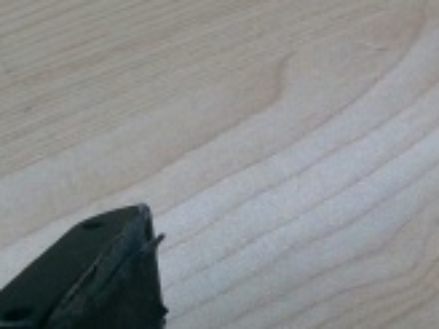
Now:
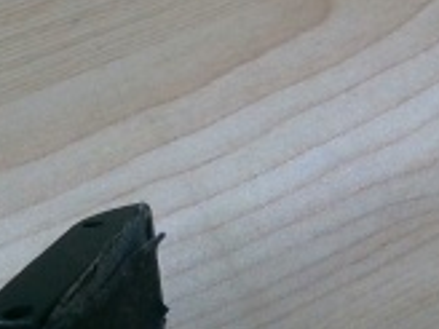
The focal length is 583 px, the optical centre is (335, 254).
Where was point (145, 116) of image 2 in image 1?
[97, 207]
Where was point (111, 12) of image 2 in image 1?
[63, 98]
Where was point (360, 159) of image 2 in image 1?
[311, 244]
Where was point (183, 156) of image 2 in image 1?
hidden
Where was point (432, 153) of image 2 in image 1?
[382, 236]
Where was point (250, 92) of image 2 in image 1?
[202, 178]
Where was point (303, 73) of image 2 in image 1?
[255, 156]
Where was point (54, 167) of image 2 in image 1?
[6, 263]
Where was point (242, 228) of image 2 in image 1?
[193, 322]
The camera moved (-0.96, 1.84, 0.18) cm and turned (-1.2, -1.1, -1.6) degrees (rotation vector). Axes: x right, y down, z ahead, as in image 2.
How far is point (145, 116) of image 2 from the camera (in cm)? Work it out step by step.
In image 1: (97, 207)
Lens distortion: small
With the camera's turn undone = (97, 207) rotated by (1.2, 1.1, 1.6) degrees = (111, 189)
Disparity in y = 189 - 116 = 73 px
Pixels from centre = 189 - 254 = -65 px
Depth = (focal length · move down - pixels from centre · move ahead) / disparity = (583 · 1.84 - (-65) · 0.18) / 73 = (1072.72 - (-11.7)) / 73 = 1084.42 / 73 = 14.9 cm
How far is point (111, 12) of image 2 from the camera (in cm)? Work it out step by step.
In image 1: (63, 98)
Lens distortion: small
With the camera's turn undone = (63, 98) rotated by (1.2, 1.1, 1.6) degrees = (80, 79)
Disparity in y = 79 - 12 = 67 px
Pixels from centre = 79 - 254 = -175 px
Depth = (focal length · move down - pixels from centre · move ahead) / disparity = (583 · 1.84 - (-175) · 0.18) / 67 = (1072.72 - (-31.5)) / 67 = 1104.22 / 67 = 16.5 cm
